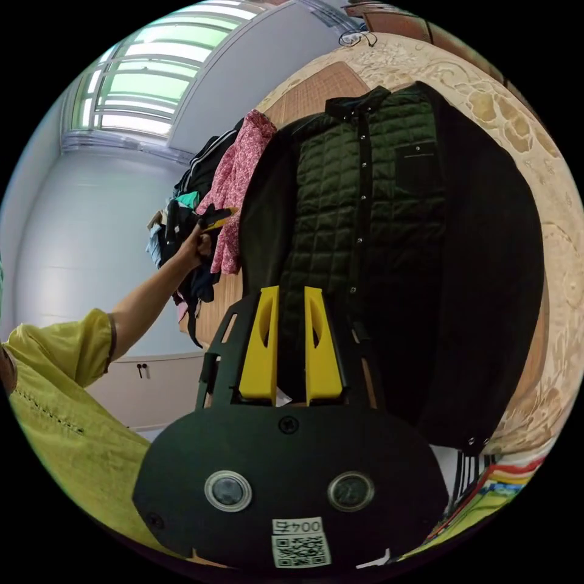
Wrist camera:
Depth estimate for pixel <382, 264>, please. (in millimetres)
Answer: Roughly 247 millimetres.
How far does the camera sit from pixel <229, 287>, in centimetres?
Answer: I'd estimate 64.3 centimetres.
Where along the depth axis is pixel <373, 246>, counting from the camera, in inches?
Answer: Close to 10.2 inches.
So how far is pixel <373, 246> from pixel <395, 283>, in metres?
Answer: About 0.073 metres.
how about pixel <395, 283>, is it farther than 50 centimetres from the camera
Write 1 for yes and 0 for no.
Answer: 0
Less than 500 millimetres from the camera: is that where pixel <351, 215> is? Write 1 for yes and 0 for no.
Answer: 1
